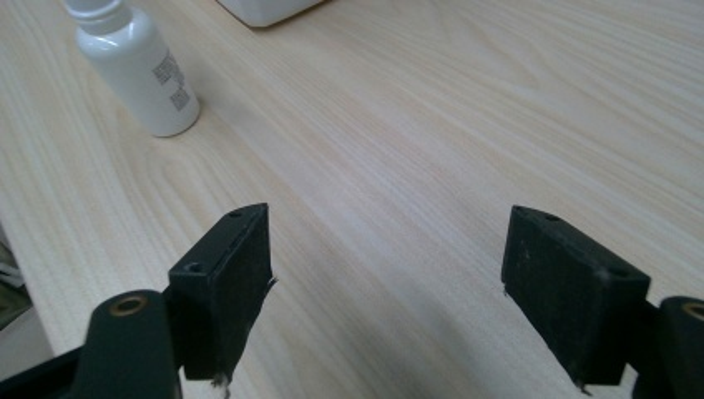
- dist point column 425, row 278 to point column 703, row 148 (centimetres): 14.2
- point column 274, row 83 distance from viewpoint (centimetres): 19.9
- camera proximity point column 425, row 278 vs point column 703, row 148: point column 425, row 278
- more remote of point column 420, row 251 and point column 532, row 376: point column 420, row 251
- closer to viewer point column 389, row 366 vs point column 540, row 77: point column 389, row 366
- real distance point column 532, row 376 to point column 274, row 83 (centimetres): 17.9
